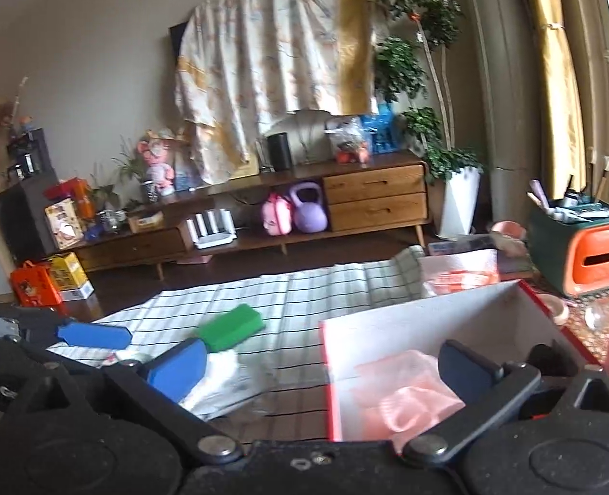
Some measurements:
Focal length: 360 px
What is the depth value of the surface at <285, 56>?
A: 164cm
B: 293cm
A: 164cm
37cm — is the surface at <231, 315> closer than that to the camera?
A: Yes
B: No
B: No
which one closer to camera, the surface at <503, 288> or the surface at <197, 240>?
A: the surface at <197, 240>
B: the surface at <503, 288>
B: the surface at <503, 288>
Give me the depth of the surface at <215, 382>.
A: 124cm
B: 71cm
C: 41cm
C: 41cm
